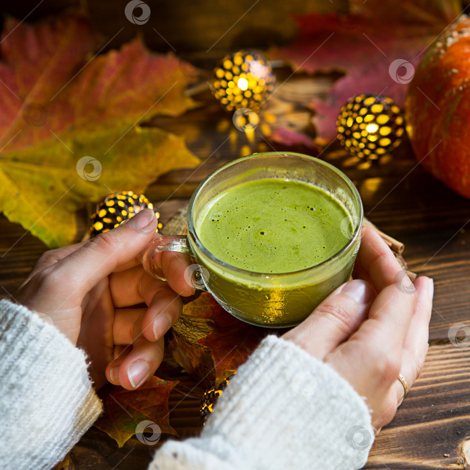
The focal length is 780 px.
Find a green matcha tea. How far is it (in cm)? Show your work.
Location: (274, 225)
Edges: (196, 225), (352, 225)
Size in the image = 352 − 196 = 156 px
True size ≈ 8.6 cm
Distance from the camera = focal length × true size ÷ size in the image = 780 × 8.6 ÷ 156 = 43.0 cm
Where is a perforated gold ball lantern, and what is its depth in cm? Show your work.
Location: (117, 211)
Edges: (90, 223), (147, 199)
Size in the image = √((147 − 90)² + (223 − 199)²) = 62 px
True size ≈ 3.7 cm
Distance from the camera = focal length × true size ÷ size in the image = 780 × 3.7 ÷ 62 = 46.5 cm
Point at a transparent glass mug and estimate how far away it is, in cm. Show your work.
Location: (267, 287)
Edges: (158, 277), (358, 195)
Size in the image = √((358 − 158)² + (277 − 195)²) = 216 px
True size ≈ 11.4 cm
Distance from the camera = focal length × true size ÷ size in the image = 780 × 11.4 ÷ 216 = 41.2 cm
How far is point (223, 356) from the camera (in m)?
0.429
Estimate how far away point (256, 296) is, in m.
0.399
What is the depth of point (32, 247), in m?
0.525
